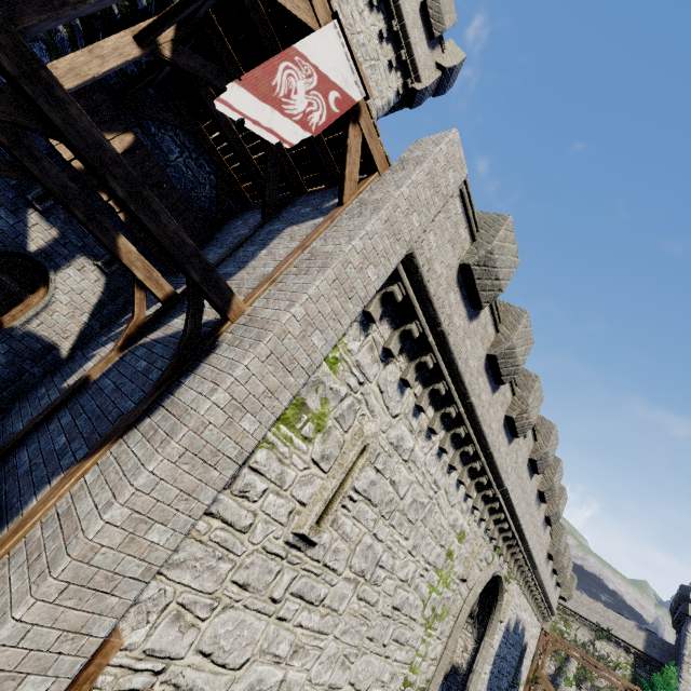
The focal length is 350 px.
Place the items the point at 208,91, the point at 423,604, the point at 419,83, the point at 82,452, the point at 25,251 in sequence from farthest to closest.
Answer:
the point at 419,83
the point at 423,604
the point at 208,91
the point at 25,251
the point at 82,452

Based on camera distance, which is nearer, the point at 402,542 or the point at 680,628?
the point at 402,542

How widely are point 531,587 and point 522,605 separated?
3.53ft

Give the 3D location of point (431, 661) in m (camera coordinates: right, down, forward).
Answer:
(2.78, 10.21, 11.17)

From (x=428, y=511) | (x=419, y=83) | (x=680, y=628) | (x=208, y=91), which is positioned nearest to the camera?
(x=208, y=91)

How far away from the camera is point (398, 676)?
9.74m

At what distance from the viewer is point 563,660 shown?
4609cm

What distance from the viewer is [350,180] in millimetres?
6430

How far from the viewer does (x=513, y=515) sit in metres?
13.7

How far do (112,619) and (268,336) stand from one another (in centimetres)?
343

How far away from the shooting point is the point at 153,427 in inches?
165

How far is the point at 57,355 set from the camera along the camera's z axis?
7.92 metres

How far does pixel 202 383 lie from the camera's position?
14.3ft

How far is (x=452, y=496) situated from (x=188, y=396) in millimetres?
8994

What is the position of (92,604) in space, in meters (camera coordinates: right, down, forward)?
(-2.54, 2.59, 3.46)

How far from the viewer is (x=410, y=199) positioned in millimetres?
6074

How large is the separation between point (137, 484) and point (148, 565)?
38.9 inches

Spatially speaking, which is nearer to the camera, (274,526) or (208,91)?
(274,526)

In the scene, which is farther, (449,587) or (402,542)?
(449,587)

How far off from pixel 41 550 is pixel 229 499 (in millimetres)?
2042

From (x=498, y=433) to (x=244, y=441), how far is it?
30.0 ft

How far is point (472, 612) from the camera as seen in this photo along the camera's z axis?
1530 cm

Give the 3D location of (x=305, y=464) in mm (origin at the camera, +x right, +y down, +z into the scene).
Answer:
(-695, 2048, 5930)
